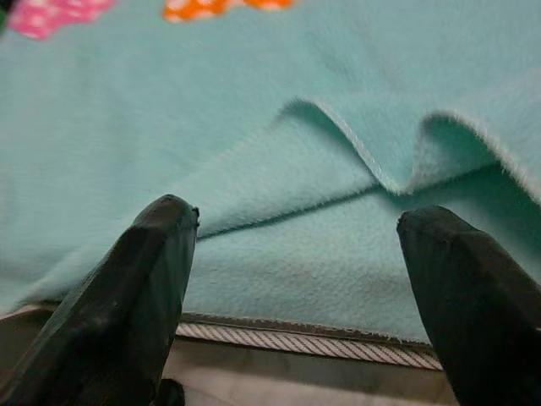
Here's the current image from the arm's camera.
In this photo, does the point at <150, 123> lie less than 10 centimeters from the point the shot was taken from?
No.
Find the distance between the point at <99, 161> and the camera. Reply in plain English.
The z-distance from the camera to the point at <99, 161> is 20.8 centimeters.
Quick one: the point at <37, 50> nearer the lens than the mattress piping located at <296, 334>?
No.
